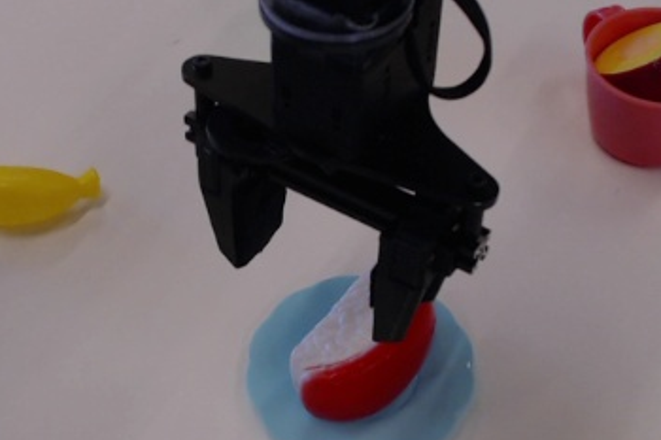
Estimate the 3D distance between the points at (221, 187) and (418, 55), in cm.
7.4
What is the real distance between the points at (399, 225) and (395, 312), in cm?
3.0
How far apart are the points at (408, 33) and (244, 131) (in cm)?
6.6
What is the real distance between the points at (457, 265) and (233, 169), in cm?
7.3
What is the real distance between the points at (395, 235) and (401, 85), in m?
0.041
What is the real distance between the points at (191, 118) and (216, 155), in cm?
1.9
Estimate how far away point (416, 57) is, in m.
0.319
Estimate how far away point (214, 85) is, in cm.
33.6
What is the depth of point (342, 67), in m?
0.292
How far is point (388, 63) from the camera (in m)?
0.304
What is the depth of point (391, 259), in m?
0.321
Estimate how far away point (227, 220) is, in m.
0.358
